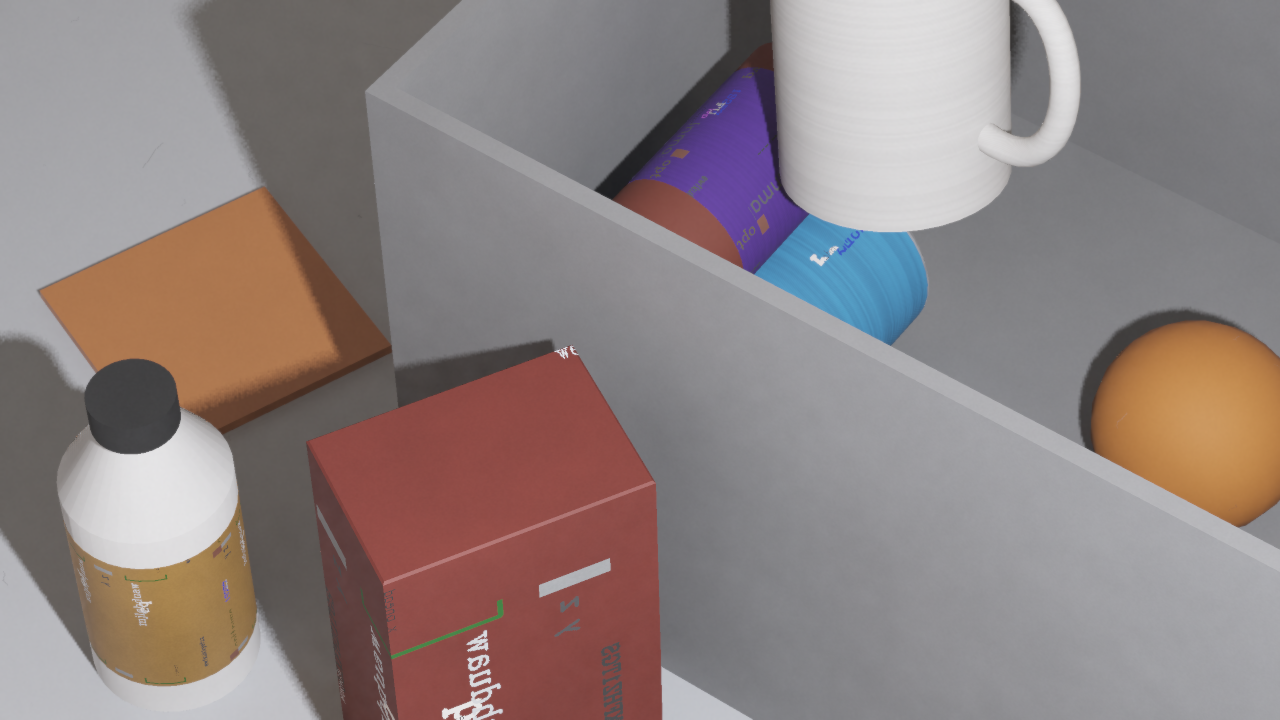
Prompt: Depth estimate for the tile at pixel <222, 312>, please.
Response: 4.8 ft

Prompt: Depth estimate for the bottle at pixel <158, 543>, please.
Response: 4.2 ft

Prompt: Depth estimate for the point at <157, 351>, please.
Response: 4.8 ft

Prompt: Depth estimate for the point at <1254, 417>, please.
Response: 4.4 ft

Prompt: Depth estimate for the point at <969, 697>, please.
Response: 4.1 ft

Prompt: Depth estimate for the point at <872, 269>, please.
Response: 4.6 ft

Prompt: Compared with the point at <431, 354>, is the point at <282, 104> farther from the camera?
Response: yes

Prompt: the depth at the point at <876, 322>?
Response: 4.6 ft

